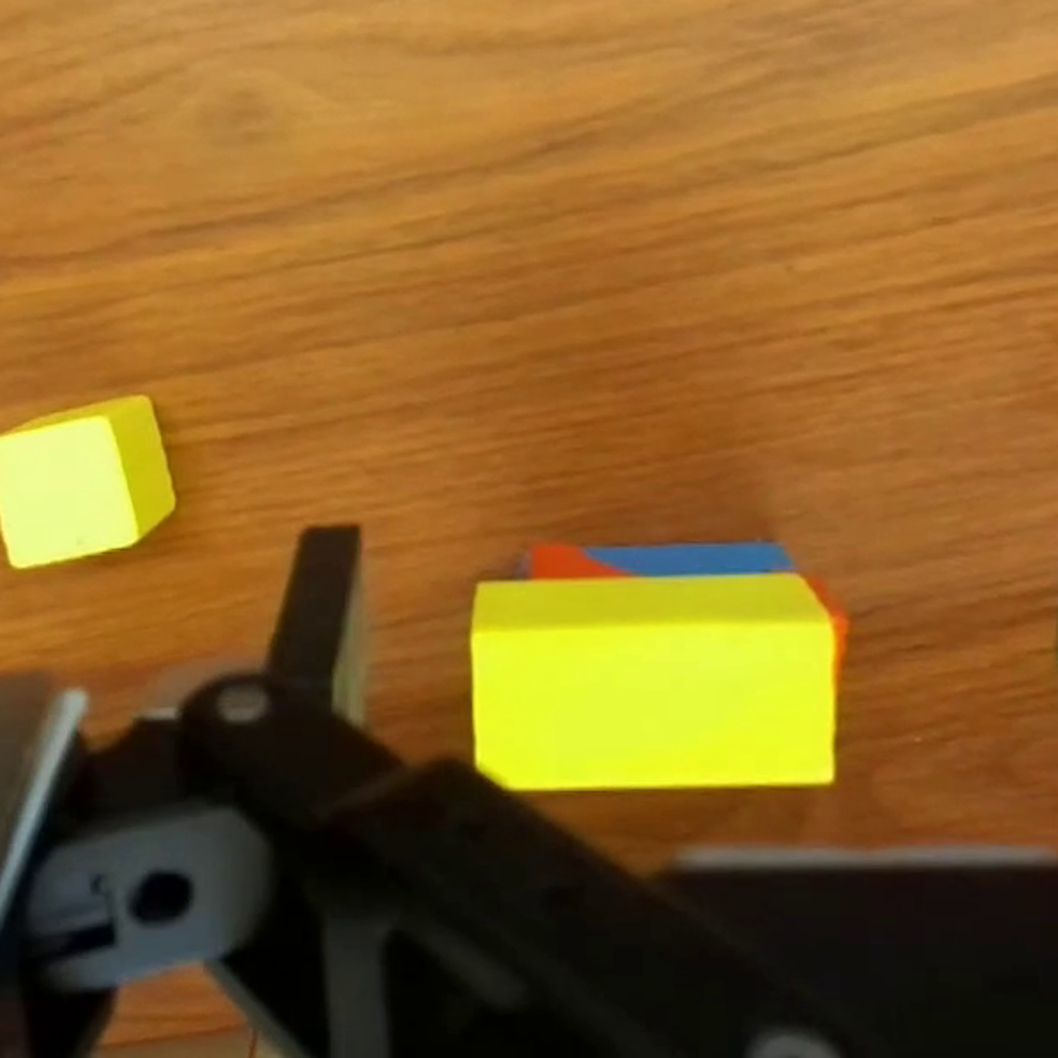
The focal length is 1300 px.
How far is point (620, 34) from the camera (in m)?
0.28
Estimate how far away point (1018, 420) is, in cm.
29.2
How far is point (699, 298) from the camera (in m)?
0.29
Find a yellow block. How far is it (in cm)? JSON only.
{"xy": [646, 674], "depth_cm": 22.0}
